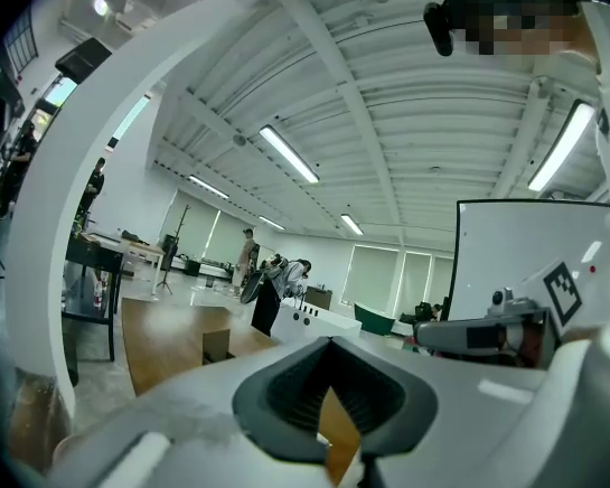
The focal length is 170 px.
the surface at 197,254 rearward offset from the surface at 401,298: 0.67 metres.
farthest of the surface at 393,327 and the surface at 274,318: The surface at 393,327.
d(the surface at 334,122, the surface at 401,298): 4.28 metres.
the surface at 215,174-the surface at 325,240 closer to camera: The surface at 215,174.
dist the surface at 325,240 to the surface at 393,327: 3.12 metres.
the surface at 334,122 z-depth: 1.82 metres.
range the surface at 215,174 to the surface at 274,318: 3.70 metres.
